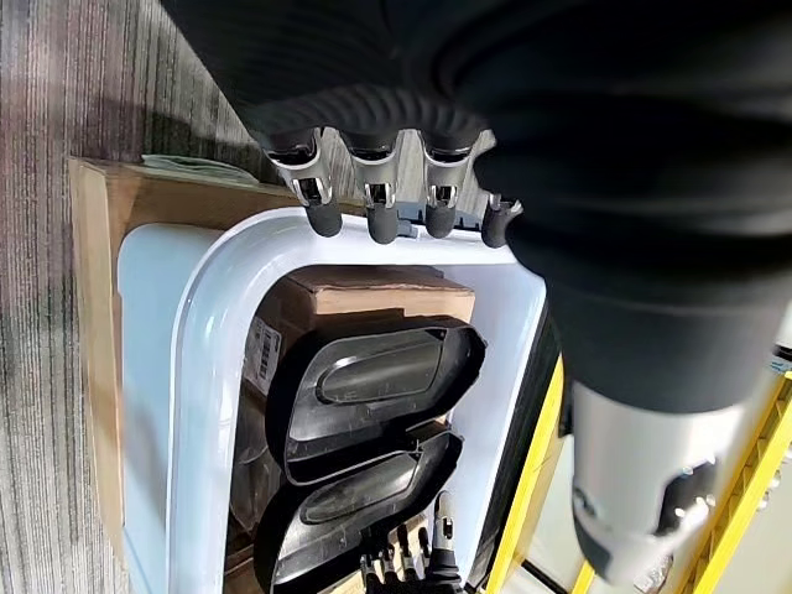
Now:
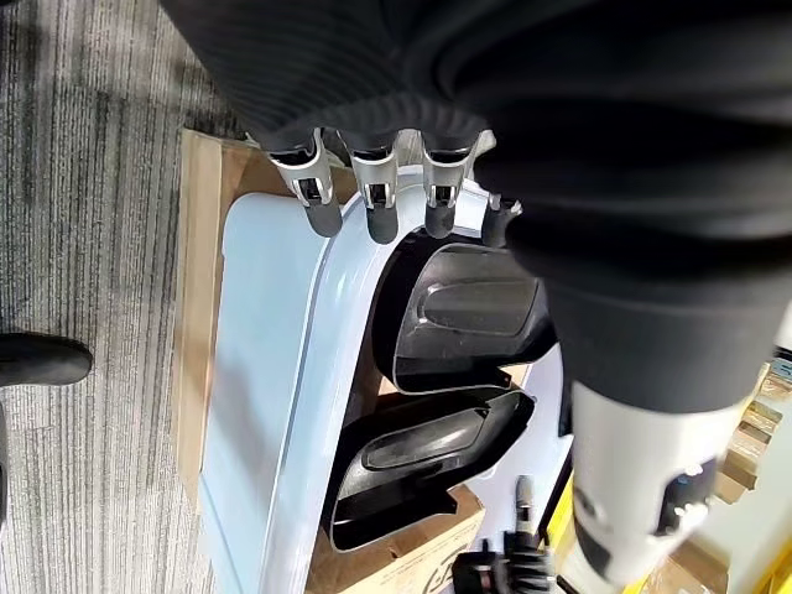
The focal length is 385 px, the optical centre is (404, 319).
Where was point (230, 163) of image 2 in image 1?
[118, 195]
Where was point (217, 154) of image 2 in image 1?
[101, 185]
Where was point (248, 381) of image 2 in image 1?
[156, 427]
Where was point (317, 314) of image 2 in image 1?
[185, 368]
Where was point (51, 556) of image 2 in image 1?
out of view
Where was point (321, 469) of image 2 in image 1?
[213, 526]
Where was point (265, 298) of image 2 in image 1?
[163, 338]
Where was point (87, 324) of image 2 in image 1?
out of view
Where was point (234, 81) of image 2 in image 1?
on the gripper
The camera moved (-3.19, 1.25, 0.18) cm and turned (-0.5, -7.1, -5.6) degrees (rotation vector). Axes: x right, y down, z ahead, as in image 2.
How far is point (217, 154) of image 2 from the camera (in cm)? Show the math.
Same point in image 1: (101, 185)
Lens distortion: small
With the camera's turn undone = (101, 185) rotated by (0.5, 7.1, 5.6) degrees = (184, 168)
Shift in x = 184 − 217 = -33 px
Pixels from centre = 184 − 404 = -220 px
Depth = (focal length × move right − pixels from centre × move ahead) / shift = (385 × (-3.19) − (-220) × 0.18) / (-33) = (-1228.15 − (-39.6)) / (-33) = -1188.55 / (-33) = 36.0 cm
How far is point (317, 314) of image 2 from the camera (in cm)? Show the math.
Same point in image 1: (185, 368)
Lens distortion: small
With the camera's turn undone = (185, 368) rotated by (0.5, 7.1, 5.6) degrees = (241, 344)
Shift in x = 241 − 317 = -76 px
Pixels from centre = 241 − 404 = -163 px
Depth = (focal length × move right − pixels from centre × move ahead) / shift = (385 × (-3.19) − (-163) × 0.18) / (-76) = (-1228.15 − (-29.34)) / (-76) = -1198.81 / (-76) = 15.8 cm
